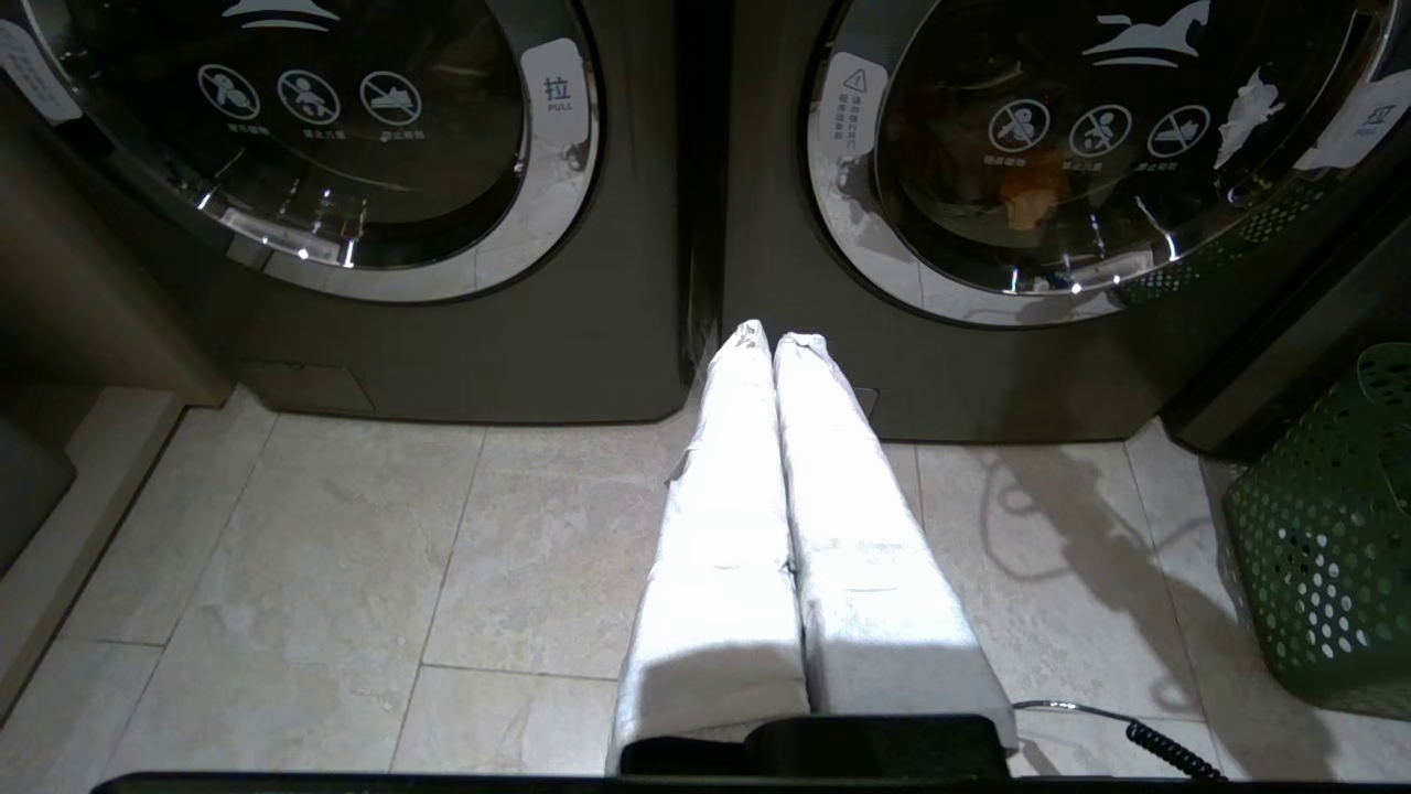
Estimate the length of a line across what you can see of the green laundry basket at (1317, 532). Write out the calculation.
Actual size ≈ 36.1 cm
Edges: (1317, 404), (1317, 704)
Apparent size = 704 - 404 = 300 px
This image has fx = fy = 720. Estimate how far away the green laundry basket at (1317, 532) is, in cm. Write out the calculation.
Depth = focal length · actual size / apparent size = 720 · 36.1 / 300 = 86.6 cm
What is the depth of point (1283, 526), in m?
0.90
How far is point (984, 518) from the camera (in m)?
1.03
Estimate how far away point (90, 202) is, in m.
0.77
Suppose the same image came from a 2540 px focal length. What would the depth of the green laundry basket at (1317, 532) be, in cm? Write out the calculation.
Depth = focal length · actual size / apparent size = 2540 · 36.1 / 300 = 305.6 cm
